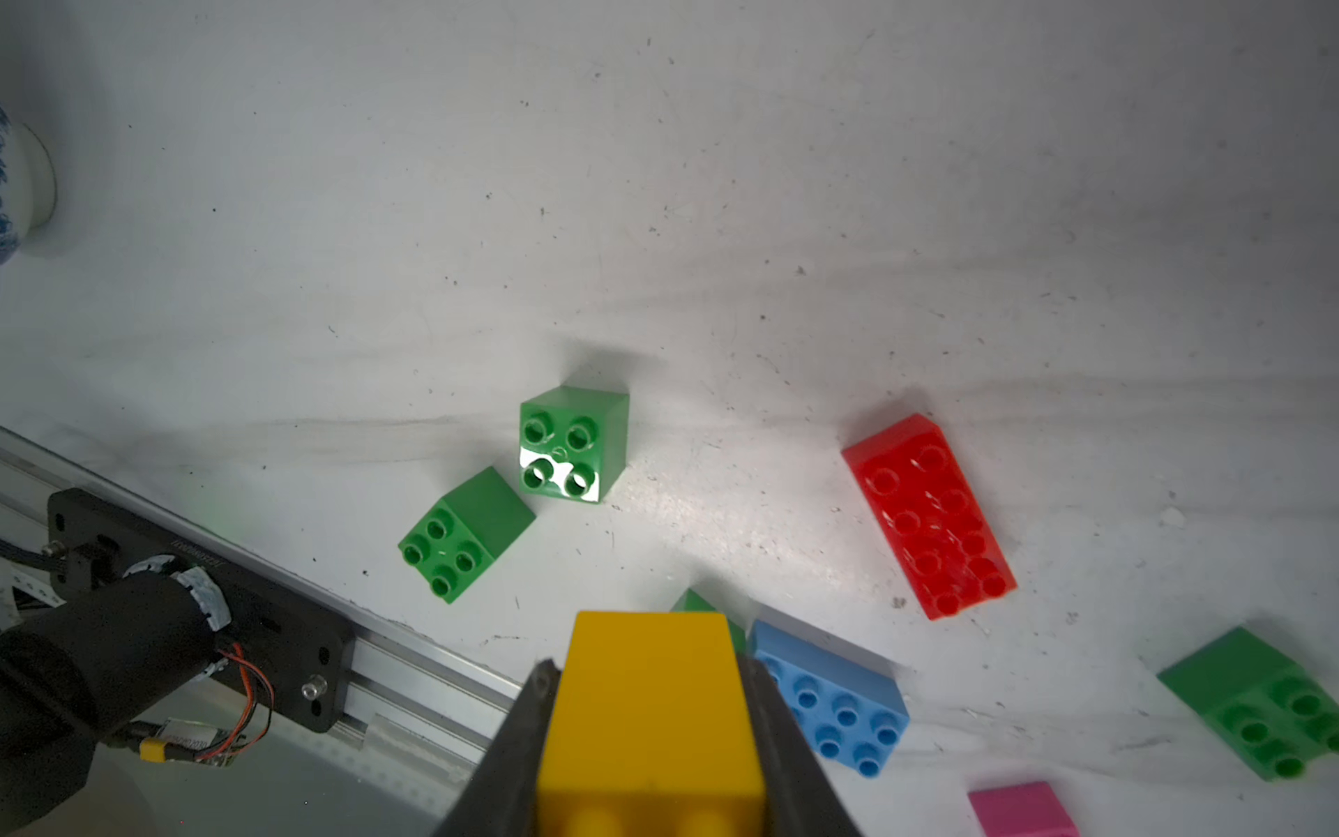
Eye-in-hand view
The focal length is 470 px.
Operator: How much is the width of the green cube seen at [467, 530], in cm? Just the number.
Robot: 3.1
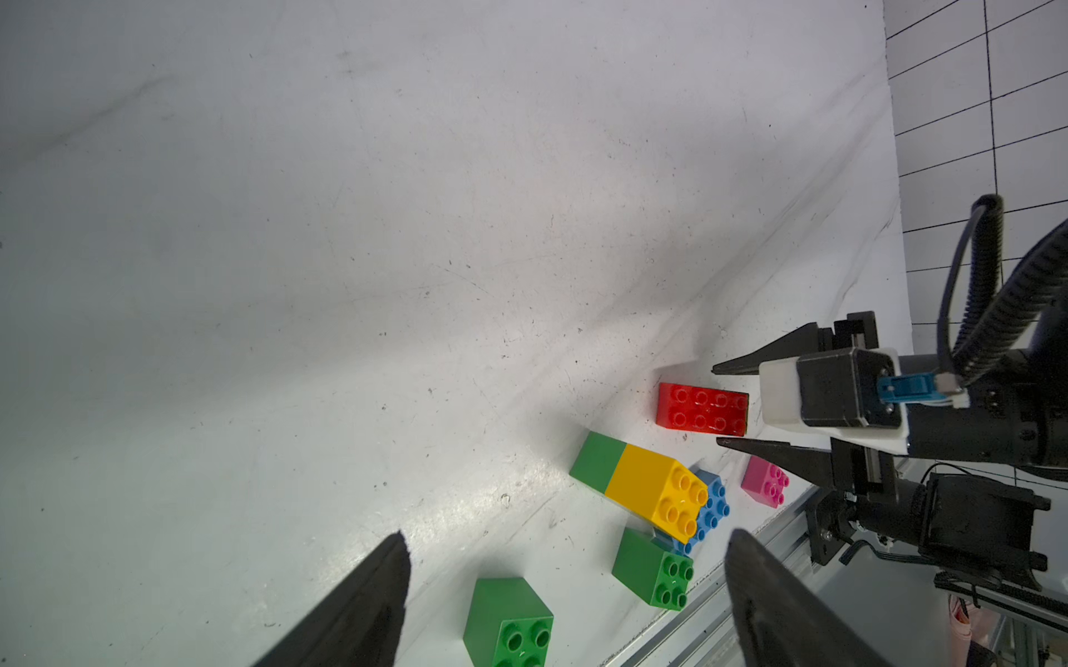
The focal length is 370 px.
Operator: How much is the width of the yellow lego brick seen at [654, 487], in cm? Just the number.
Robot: 3.2
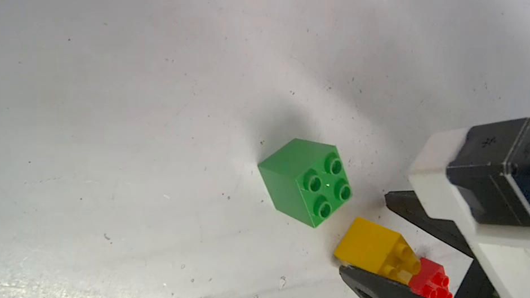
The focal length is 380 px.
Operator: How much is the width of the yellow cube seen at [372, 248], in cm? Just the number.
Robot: 2.9
